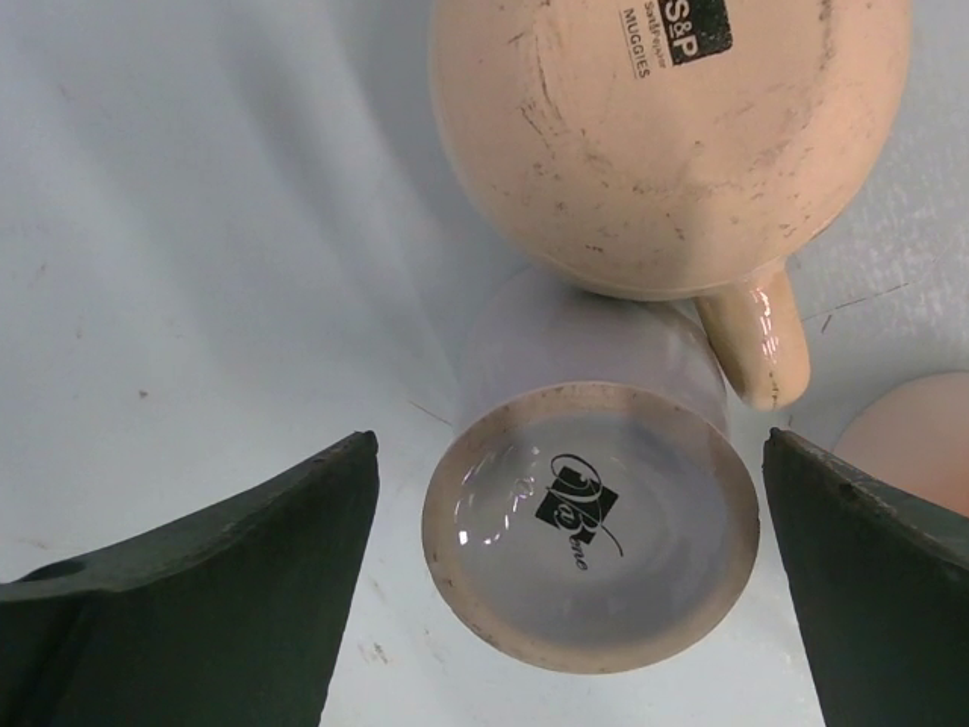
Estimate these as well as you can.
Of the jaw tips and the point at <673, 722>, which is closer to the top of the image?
the jaw tips
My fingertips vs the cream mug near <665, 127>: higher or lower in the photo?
lower
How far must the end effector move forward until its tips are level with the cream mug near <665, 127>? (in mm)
20 millimeters
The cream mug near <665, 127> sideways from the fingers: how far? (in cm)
right by 1.6 centimeters
